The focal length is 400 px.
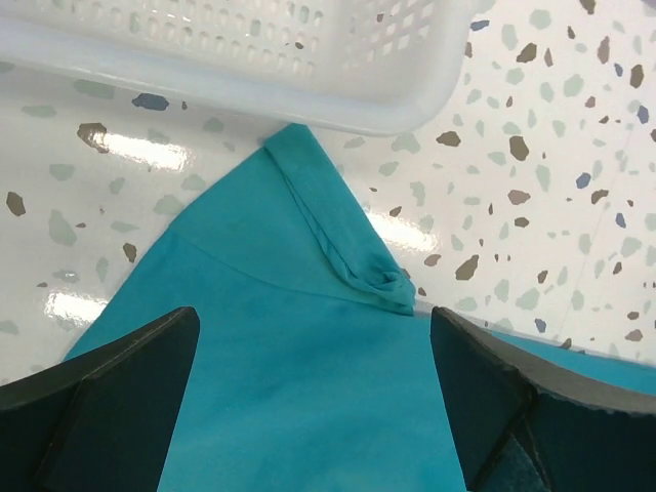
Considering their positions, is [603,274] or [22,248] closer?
[22,248]

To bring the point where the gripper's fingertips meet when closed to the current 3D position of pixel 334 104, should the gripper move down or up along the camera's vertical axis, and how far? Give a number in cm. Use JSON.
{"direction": "up", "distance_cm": 8.4}

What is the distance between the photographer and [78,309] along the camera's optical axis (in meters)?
0.242

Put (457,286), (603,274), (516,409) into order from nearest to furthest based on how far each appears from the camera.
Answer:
(516,409)
(457,286)
(603,274)

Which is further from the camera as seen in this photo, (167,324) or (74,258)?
(74,258)

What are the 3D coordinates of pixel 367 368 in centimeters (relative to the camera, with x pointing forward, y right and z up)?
(29.0, 2.4, -8.7)

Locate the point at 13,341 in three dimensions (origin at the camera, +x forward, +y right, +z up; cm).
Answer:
(23.5, -19.1, -5.5)

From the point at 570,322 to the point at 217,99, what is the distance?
1.116 feet

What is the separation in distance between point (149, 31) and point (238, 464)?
281 mm

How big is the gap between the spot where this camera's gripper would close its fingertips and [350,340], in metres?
0.142

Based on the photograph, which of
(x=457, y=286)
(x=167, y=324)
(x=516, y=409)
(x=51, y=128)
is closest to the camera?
(x=516, y=409)

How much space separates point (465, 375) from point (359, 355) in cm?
18.2

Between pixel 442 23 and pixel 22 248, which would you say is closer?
pixel 442 23

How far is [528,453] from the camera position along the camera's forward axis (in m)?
0.076

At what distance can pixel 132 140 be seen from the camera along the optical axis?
0.238m

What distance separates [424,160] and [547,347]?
0.648 feet

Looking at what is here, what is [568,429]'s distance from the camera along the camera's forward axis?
63mm

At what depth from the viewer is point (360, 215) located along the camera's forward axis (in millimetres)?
273

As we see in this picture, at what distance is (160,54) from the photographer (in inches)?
9.20

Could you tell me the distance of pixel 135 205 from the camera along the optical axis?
24.3cm

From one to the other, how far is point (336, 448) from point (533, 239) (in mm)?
226

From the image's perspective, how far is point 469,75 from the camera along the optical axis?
0.952 feet

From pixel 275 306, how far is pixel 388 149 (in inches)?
5.31

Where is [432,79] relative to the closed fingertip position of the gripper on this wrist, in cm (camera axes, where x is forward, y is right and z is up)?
(2.5, 5.1, 9.8)

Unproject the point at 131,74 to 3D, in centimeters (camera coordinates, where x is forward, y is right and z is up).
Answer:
(14.2, -7.3, 6.3)

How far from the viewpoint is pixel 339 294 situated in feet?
0.915

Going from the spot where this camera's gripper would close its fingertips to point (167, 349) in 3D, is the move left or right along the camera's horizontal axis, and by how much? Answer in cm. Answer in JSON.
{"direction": "left", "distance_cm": 4.2}
